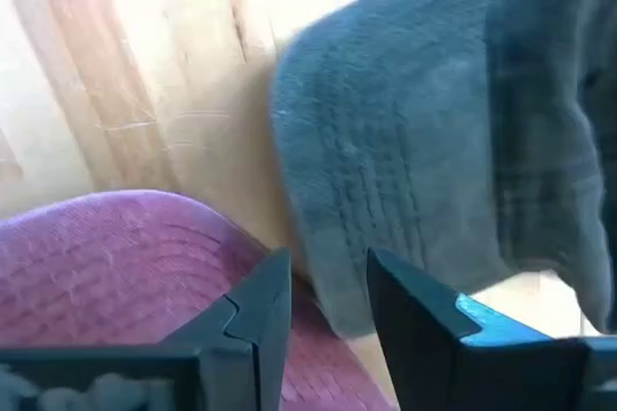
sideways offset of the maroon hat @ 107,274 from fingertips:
Left by 0.06 m.
